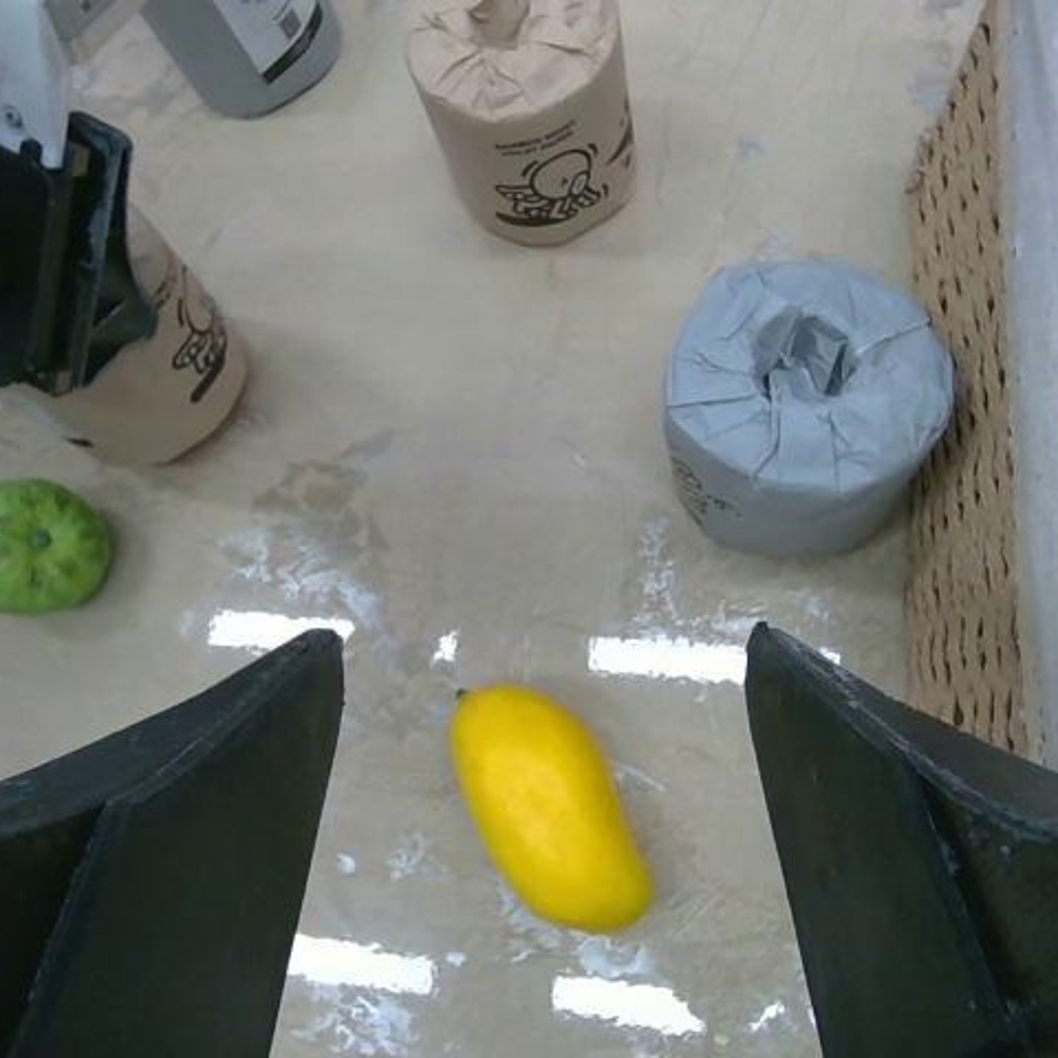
To touch the tan roll at pixel column 519, row 78 and then the grey-wrapped roll at pixel column 807, row 391, should the gripper travel to the right or left?
(1) left
(2) right
2
Which side of the image, left or right, is farther from the grey-wrapped roll at pixel column 807, row 391?
(1) left
(2) right
1
Which vertical line of a 3x3 composition grid lies farther from the woven basket at pixel column 1019, row 574: left or right?
(1) left
(2) right
1
